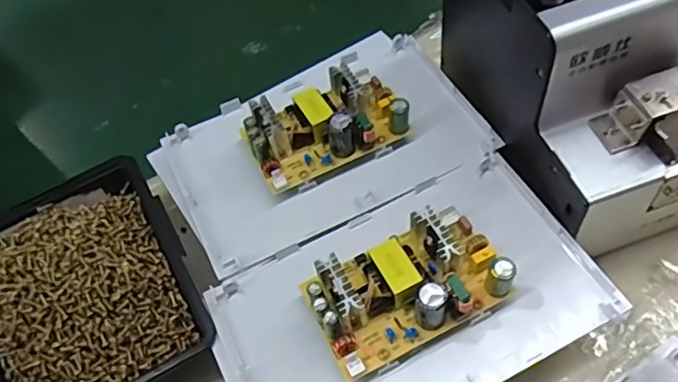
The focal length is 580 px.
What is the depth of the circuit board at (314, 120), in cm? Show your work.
Edge pixels: (259, 168), (408, 102)
Physical span ≈ 10.4 cm
Span in pixels = sqrt((408 - 259)^2 + (168 - 102)^2) = 163 px
Depth = focal length * physical span / span in pixels = 580 * 10.4 / 163 = 37.0 cm
